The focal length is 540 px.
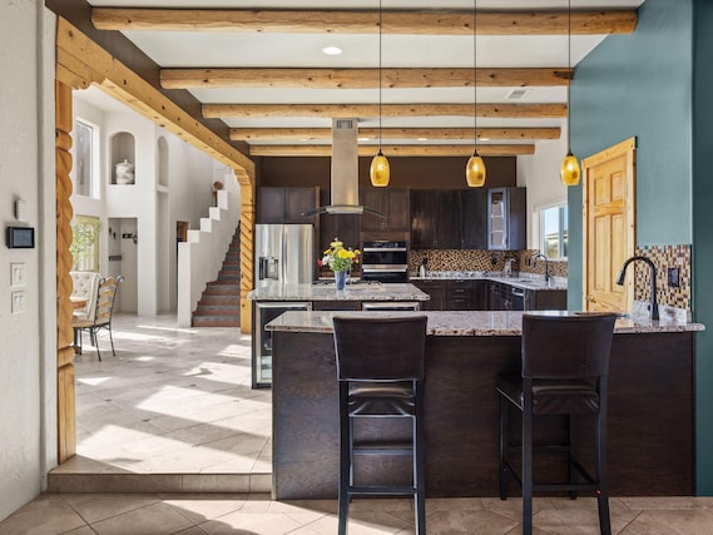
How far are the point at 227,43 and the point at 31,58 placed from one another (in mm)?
1739

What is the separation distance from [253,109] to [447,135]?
108 inches

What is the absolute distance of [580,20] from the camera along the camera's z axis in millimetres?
3611

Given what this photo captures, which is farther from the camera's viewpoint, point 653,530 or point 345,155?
point 345,155

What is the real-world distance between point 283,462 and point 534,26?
330 centimetres

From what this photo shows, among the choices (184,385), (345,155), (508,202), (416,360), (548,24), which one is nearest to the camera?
(416,360)

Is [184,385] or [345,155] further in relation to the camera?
[345,155]

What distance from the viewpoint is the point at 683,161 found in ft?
10.0

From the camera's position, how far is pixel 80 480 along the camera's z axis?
10.3 ft

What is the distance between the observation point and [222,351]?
6.95 meters

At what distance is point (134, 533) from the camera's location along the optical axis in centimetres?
267

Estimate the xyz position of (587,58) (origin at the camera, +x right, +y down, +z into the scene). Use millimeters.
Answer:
(1953, -1772, 4491)

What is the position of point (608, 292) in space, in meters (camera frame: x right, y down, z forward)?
(1.95, 0.19, 4.10)

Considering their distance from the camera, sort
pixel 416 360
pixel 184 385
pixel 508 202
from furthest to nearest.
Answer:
pixel 508 202 > pixel 184 385 > pixel 416 360

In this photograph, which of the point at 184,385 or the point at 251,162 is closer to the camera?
the point at 184,385

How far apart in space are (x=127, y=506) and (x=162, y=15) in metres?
3.14

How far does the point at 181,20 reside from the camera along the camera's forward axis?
12.3 ft

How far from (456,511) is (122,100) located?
4063mm

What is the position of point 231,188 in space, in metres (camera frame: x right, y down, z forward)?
(-2.74, -1.73, 11.87)

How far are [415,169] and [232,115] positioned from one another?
3.97 metres

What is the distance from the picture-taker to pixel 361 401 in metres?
2.55

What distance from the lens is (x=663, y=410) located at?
9.78ft

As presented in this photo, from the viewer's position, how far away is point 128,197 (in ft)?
35.7
